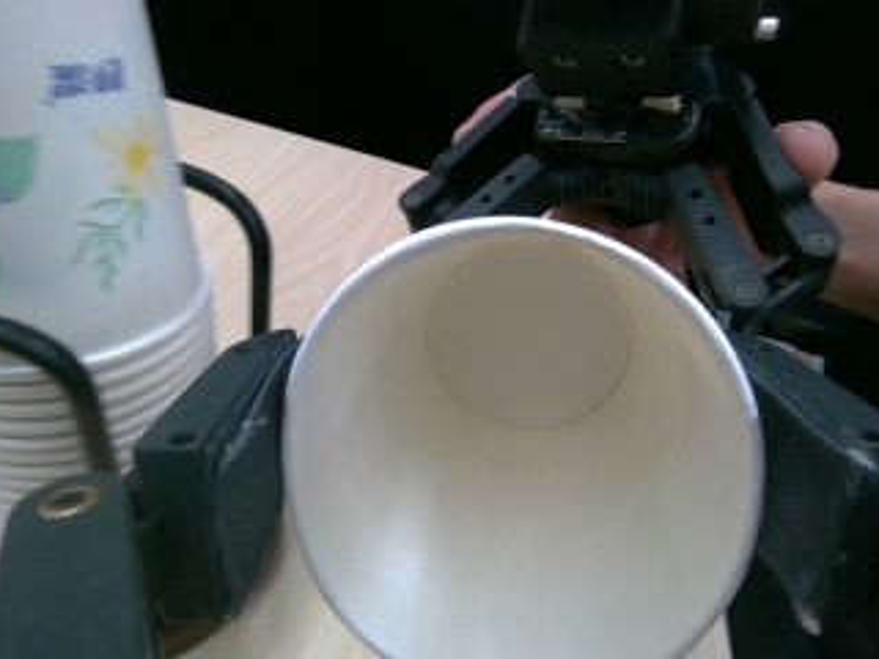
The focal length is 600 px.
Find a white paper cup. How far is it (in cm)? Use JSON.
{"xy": [523, 454], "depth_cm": 13.0}
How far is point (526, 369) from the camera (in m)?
0.132
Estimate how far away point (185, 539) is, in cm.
6.9
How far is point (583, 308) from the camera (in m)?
0.121
